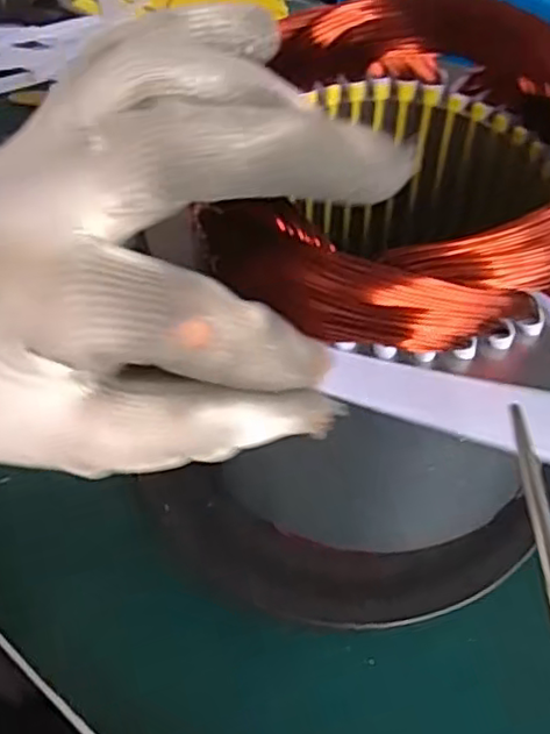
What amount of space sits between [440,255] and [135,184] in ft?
0.235

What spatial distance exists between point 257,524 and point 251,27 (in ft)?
0.647

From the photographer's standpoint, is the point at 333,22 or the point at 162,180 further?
the point at 333,22

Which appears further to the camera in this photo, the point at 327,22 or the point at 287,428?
the point at 327,22

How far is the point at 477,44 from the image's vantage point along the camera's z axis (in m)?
0.244

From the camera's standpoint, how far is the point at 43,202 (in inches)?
6.21

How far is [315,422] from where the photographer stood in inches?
7.24

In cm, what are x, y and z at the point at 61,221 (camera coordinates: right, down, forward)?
(-4.4, -3.0, 15.8)

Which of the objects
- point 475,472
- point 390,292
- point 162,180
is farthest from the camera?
point 475,472

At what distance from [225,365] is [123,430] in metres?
0.032

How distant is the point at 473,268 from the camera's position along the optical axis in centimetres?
17.5

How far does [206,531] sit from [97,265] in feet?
0.591

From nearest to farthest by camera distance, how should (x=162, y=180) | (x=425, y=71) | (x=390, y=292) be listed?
1. (x=162, y=180)
2. (x=390, y=292)
3. (x=425, y=71)

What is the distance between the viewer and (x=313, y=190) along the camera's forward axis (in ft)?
0.518

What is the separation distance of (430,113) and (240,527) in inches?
7.09

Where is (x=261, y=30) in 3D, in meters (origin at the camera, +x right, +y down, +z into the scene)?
(-0.003, -0.083, 0.182)

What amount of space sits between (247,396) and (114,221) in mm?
50

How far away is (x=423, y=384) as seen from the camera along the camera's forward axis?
0.190m

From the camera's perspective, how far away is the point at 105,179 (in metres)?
0.158

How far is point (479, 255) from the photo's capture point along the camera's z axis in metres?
0.174

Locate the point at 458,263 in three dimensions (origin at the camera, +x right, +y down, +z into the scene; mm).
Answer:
(44, -25, 175)

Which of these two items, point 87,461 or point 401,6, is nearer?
point 87,461

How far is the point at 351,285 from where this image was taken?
0.179 m
